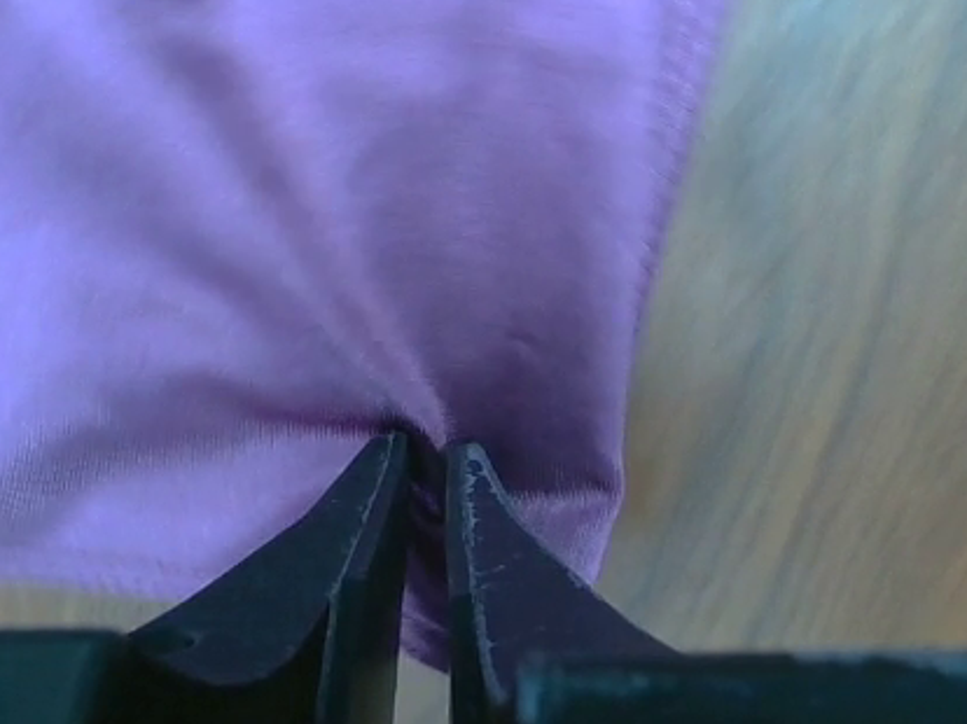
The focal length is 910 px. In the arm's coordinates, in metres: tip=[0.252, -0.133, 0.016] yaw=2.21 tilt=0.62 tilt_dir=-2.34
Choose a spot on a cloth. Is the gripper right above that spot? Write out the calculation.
Cloth: at (206, 110)
Going straight down, the gripper lands at: (427, 461)
Error right in the image: about -0.033 m
Error up in the image: about 0.056 m
Image right, in the arm's axes = (cos(yaw), sin(yaw)) = (cos(2.21), sin(2.21)) = (-0.597, 0.803)
Image up, in the arm's axes = (-sin(yaw), cos(yaw)) = (-0.803, -0.597)
Move = error right * image right + error up * image up = -0.033 * (-0.597, 0.803) + 0.056 * (-0.803, -0.597) = (-0.025, -0.060) m
New position = tip + move = (0.252, -0.133) + (-0.025, -0.060) = (0.227, -0.193) m
Length of the move = sqrt((-0.025)^2 + (-0.060)^2) = 0.065 m
Lined up (within 0.02 m)? 0.065 >= 0.02, so no
